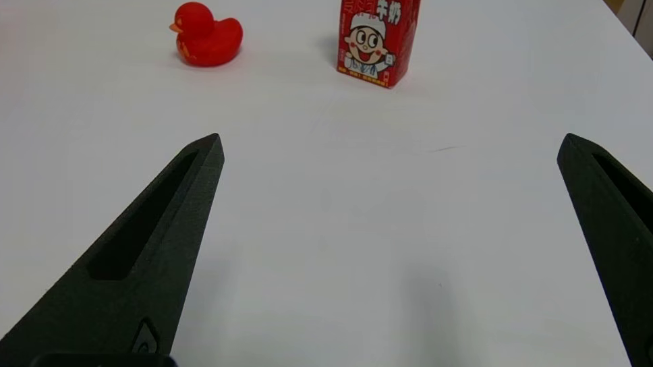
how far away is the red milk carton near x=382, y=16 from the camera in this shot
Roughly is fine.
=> About 30cm.
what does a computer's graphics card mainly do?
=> renders images for the display
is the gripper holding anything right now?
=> no, its fingers are open with nothing between them.
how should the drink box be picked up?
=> gently by its sides, without squeezing hard
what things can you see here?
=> a red toy duck, a red milk carton, a white table and black gripper fingers
